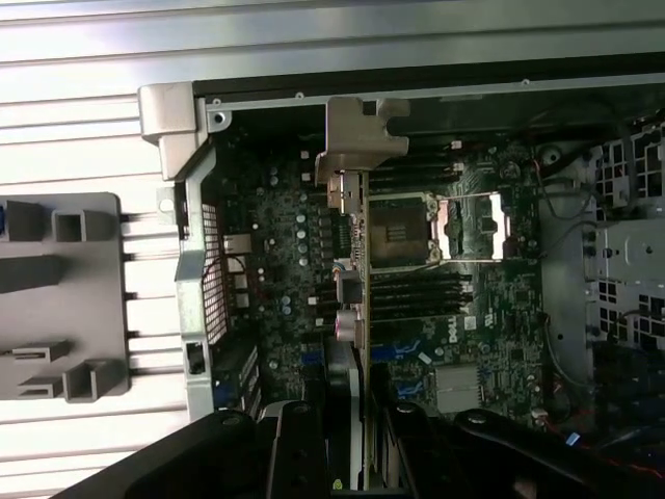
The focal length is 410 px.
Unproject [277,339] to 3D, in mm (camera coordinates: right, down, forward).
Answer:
(-53, 84, 404)

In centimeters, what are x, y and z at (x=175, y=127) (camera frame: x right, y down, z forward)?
(-9.4, -7.6, 24.4)

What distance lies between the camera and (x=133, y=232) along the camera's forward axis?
16.38 inches

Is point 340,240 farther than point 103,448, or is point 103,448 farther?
point 103,448

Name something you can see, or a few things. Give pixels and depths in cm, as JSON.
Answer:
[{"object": "silver bracket", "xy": [358, 136], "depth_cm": 12.9}]

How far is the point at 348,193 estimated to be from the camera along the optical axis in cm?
14.1

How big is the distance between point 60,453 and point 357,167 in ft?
1.559

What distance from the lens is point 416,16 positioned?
0.405 metres

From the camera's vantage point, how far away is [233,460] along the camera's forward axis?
93mm

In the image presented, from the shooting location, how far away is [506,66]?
247mm

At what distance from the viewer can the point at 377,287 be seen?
40.0 centimetres

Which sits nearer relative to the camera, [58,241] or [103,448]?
[58,241]

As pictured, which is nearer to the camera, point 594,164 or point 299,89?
point 299,89

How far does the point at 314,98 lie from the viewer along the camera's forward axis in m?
0.246

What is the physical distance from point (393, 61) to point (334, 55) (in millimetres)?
60

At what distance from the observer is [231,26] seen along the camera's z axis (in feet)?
1.328

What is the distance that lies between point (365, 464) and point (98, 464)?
421mm

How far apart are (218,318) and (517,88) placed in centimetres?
27.7
